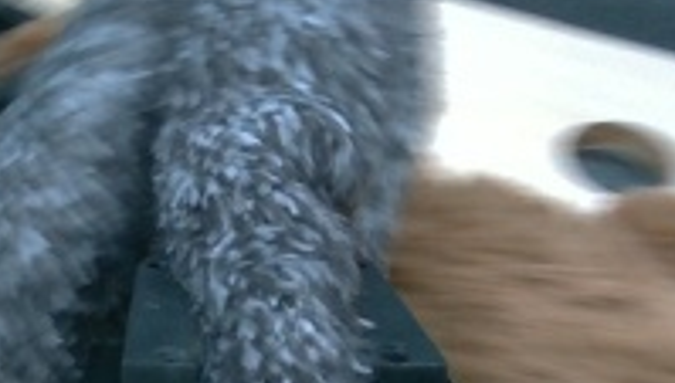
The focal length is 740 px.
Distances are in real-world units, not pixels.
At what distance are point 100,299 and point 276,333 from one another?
28mm

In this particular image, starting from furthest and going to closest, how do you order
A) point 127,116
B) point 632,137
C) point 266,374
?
point 632,137 → point 127,116 → point 266,374

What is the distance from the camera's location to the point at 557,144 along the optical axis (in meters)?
0.374

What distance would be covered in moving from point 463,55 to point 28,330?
35.6 cm

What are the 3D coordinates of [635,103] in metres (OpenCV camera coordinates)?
(0.140, -0.041, 0.397)

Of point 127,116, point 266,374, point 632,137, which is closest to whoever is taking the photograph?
point 266,374

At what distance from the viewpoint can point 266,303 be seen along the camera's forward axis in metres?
0.074

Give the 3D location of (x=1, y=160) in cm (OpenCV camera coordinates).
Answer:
(-4.3, -0.4, 8.8)

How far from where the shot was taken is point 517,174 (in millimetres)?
359

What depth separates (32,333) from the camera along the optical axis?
8.5 cm

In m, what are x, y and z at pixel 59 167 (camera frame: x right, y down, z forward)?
(-0.035, -0.003, 0.088)

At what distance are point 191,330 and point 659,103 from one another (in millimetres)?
366

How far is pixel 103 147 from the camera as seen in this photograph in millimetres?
89

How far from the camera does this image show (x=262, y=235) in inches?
3.12

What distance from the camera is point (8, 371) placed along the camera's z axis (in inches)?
3.33

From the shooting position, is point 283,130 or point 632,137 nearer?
point 283,130

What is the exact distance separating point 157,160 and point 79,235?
0.53 inches

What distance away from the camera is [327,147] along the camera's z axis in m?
0.086

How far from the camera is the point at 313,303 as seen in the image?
7.5 centimetres

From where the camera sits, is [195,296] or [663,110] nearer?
[195,296]

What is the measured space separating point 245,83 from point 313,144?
0.011 metres

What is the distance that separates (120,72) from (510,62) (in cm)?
34.4

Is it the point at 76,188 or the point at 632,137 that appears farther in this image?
the point at 632,137
